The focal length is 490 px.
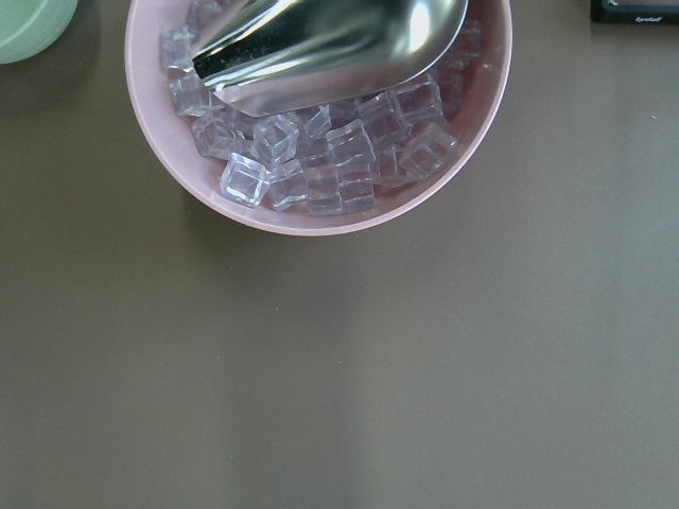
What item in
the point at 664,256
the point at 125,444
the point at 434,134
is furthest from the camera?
the point at 125,444

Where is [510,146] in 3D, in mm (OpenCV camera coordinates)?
(115, -72, 333)

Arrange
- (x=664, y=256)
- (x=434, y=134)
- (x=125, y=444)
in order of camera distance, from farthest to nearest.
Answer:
1. (x=125, y=444)
2. (x=664, y=256)
3. (x=434, y=134)

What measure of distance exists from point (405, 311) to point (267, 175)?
131mm

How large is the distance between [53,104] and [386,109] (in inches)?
9.91

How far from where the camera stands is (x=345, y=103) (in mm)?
288

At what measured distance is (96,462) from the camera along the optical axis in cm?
35.3

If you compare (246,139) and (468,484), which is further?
(468,484)

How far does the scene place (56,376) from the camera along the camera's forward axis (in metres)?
0.36

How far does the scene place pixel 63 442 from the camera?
0.35 m

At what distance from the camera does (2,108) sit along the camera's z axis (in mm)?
364

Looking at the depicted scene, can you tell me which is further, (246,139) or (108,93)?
(108,93)

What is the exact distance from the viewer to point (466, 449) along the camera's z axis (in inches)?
13.05

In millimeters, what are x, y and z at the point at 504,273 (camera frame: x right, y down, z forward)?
(111, 14, 332)

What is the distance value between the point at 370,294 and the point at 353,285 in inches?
0.52

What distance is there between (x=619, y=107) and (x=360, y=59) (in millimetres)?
189

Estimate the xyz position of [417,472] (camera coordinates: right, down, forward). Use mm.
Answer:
(52, 149, 334)

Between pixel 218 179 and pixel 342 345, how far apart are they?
0.14m

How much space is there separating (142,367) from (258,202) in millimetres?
161

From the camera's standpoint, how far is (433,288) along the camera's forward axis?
0.34 metres

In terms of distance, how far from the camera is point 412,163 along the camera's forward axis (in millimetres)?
280

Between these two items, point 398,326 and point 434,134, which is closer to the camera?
point 434,134

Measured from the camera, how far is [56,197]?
0.36 meters
